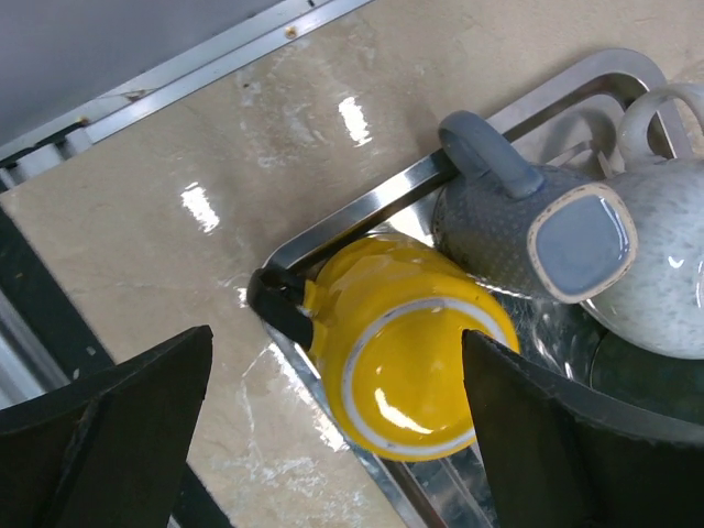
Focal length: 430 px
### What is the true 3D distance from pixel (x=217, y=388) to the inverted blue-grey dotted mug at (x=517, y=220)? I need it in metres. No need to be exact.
Roughly 0.19 m.

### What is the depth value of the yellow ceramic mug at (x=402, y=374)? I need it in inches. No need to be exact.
The depth is 7 in.

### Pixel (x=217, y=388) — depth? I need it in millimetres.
That's 254 mm.

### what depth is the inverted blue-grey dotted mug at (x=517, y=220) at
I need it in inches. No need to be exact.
It's about 7 in away.

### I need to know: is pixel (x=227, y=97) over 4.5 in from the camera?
yes

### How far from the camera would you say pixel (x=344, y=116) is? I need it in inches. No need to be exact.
Depth: 9 in.

